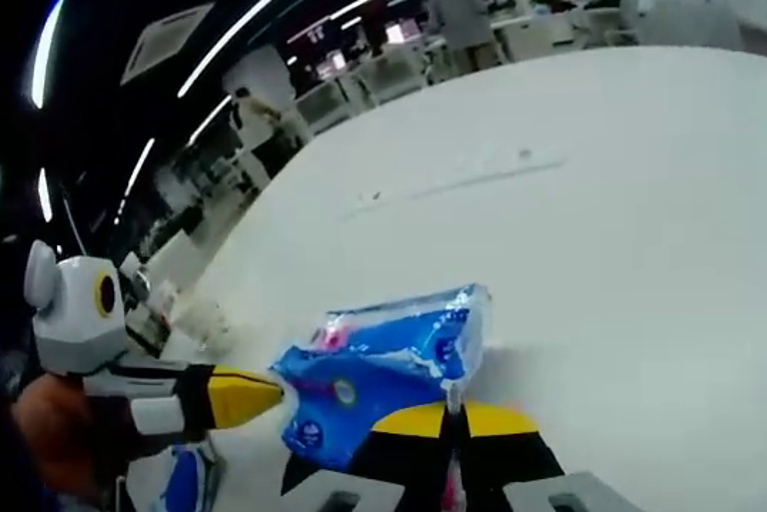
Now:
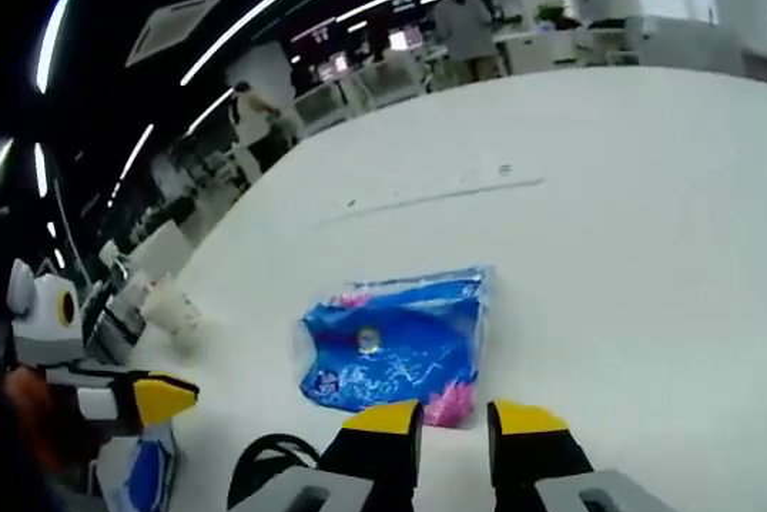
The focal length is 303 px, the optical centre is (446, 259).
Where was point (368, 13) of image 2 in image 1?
[361, 9]
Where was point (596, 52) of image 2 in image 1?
[594, 32]
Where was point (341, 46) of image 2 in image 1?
[337, 44]
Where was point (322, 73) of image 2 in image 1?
[321, 72]
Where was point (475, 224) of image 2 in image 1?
[512, 205]
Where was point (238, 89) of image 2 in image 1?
[238, 95]
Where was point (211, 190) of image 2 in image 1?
[218, 197]
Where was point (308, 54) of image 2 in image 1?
[305, 55]
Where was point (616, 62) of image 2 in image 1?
[615, 41]
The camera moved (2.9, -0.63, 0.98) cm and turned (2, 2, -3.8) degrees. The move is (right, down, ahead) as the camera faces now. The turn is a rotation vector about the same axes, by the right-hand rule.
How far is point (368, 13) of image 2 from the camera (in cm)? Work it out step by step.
Same point in image 1: (361, 9)
Lens distortion: too large to triangulate
Depth by eye ≈ 222.5 cm
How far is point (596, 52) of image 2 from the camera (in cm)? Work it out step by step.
Same point in image 1: (594, 32)
Lens distortion: too large to triangulate
Depth by eye ≈ 224.9 cm
